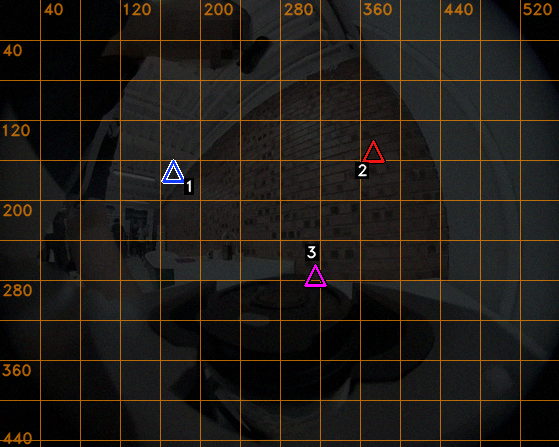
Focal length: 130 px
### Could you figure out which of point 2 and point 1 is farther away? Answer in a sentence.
Point 1 lies farther out.

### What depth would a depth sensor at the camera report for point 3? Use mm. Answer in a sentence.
It's about 728mm away.

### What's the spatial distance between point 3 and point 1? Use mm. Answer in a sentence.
I'd say 4521mm.

